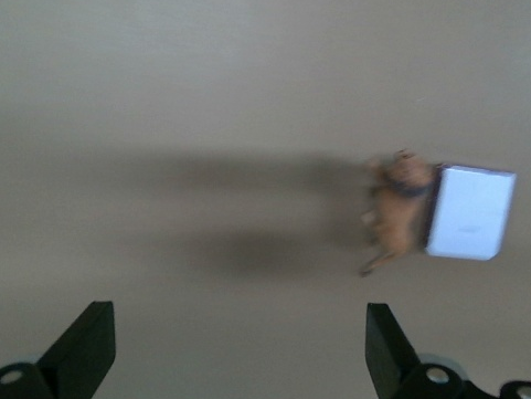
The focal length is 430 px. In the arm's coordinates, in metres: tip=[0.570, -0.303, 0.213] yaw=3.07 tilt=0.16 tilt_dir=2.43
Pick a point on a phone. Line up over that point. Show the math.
Phone: at (471, 212)
Spot straight below the gripper: (224, 177)
Gap right in the image ≈ 0.236 m
Gap up in the image ≈ -0.047 m
Image right, in the arm's axes = (cos(yaw), sin(yaw)) = (cos(3.07), sin(3.07)) = (-0.997, 0.072)
Image up, in the arm's axes = (-sin(yaw), cos(yaw)) = (-0.072, -0.997)
Move = gap right × image right + gap up × image up = 0.236 × (-0.997, 0.072) + (-0.047) × (-0.072, -0.997) = (-0.232, 0.064) m
New position = tip + move = (0.570, -0.303) + (-0.232, 0.064) = (0.338, -0.239) m
Length of the move = √((-0.232)² + 0.064²) = 0.241 m
Lined up already (within 0.02 m)? 0.241 ≥ 0.02, so no
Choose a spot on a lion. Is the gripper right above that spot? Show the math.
Lion: at (397, 210)
Spot straight below the gripper: (224, 177)
Gap right in the image ≈ 0.145 m
Gap up in the image ≈ -0.029 m
Image right, in the arm's axes = (cos(yaw), sin(yaw)) = (cos(3.07), sin(3.07)) = (-0.997, 0.072)
Image up, in the arm's axes = (-sin(yaw), cos(yaw)) = (-0.072, -0.997)
Move = gap right × image right + gap up × image up = 0.145 × (-0.997, 0.072) + (-0.029) × (-0.072, -0.997) = (-0.142, 0.039) m
New position = tip + move = (0.570, -0.303) + (-0.142, 0.039) = (0.428, -0.264) m
Length of the move = √((-0.142)² + 0.039²) = 0.147 m
Lined up (within 0.02 m)? 0.147 ≥ 0.02, so no
